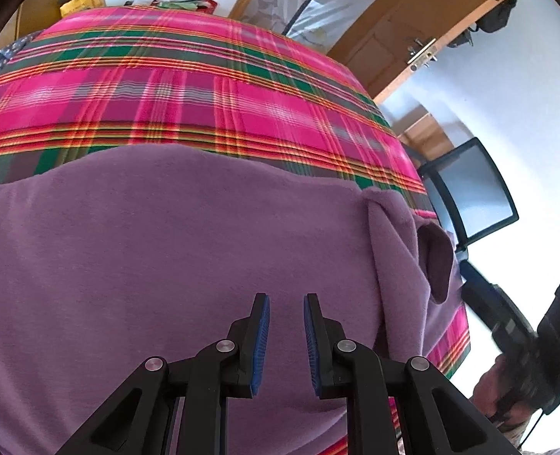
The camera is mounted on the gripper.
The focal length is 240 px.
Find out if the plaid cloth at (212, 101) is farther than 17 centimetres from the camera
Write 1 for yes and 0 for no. 1
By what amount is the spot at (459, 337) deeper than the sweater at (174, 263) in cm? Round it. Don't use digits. Fourteen centimetres
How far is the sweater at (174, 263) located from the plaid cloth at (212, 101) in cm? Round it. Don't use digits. Eighteen centimetres
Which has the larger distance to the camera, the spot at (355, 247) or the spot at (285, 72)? The spot at (285, 72)
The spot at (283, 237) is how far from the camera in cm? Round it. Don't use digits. Sixteen centimetres
